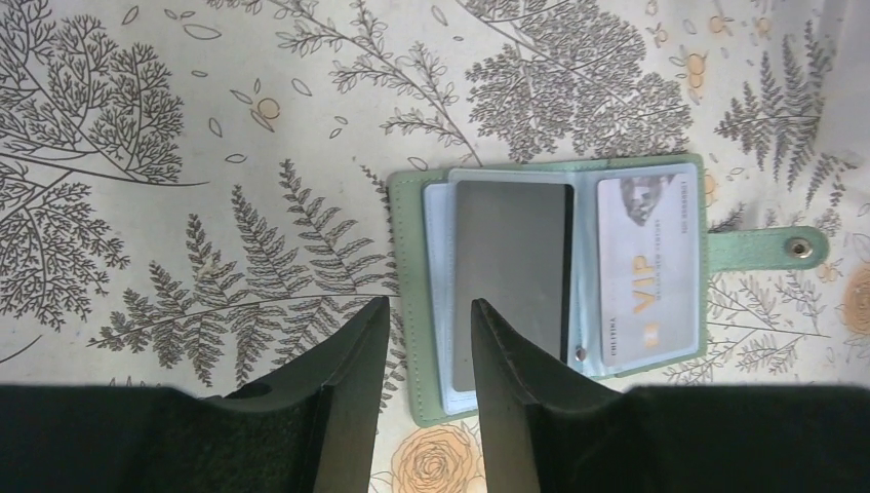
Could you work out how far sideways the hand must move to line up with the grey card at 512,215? right 1.3 inches
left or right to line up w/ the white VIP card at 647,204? right
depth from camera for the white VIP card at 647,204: 7.9 inches
